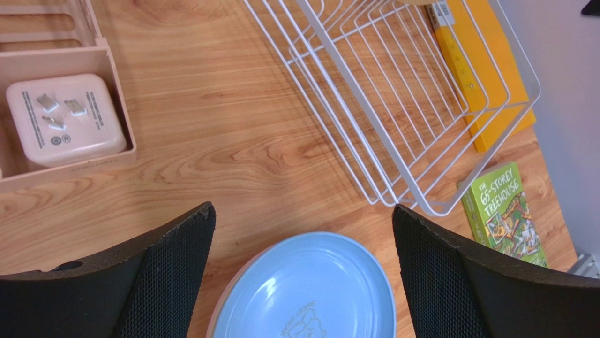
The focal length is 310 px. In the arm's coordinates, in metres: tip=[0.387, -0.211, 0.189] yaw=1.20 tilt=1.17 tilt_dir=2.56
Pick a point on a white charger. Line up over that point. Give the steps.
White charger: at (65, 118)
Where the gripper would land: (223, 229)
Error right in the image ≈ -0.127 m
Error up in the image ≈ 0.067 m
Image right, in the arm's axes = (cos(yaw), sin(yaw)) = (cos(1.20), sin(1.20)) = (0.362, 0.932)
Image up, in the arm's axes = (-sin(yaw), cos(yaw)) = (-0.932, 0.362)
Move = error right × image right + error up × image up = -0.127 × (0.362, 0.932) + 0.067 × (-0.932, 0.362) = (-0.108, -0.094) m
New position = tip + move = (0.387, -0.211) + (-0.108, -0.094) = (0.279, -0.305) m
Distance to move = √((-0.108)² + (-0.094)²) = 0.143 m
Already lined up (within 0.02 m)? 0.143 ≥ 0.02, so no
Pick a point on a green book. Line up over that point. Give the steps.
Green book: at (494, 201)
Where the gripper would land: (223, 229)
Error right in the image ≈ 0.418 m
Error up in the image ≈ 0.059 m
Image right, in the arm's axes = (cos(yaw), sin(yaw)) = (cos(1.20), sin(1.20)) = (0.362, 0.932)
Image up, in the arm's axes = (-sin(yaw), cos(yaw)) = (-0.932, 0.362)
Move = error right × image right + error up × image up = 0.418 × (0.362, 0.932) + 0.059 × (-0.932, 0.362) = (0.096, 0.411) m
New position = tip + move = (0.387, -0.211) + (0.096, 0.411) = (0.483, 0.200) m
Distance to move = √(0.096² + 0.411²) = 0.422 m
Already lined up (within 0.02 m)? 0.422 ≥ 0.02, so no
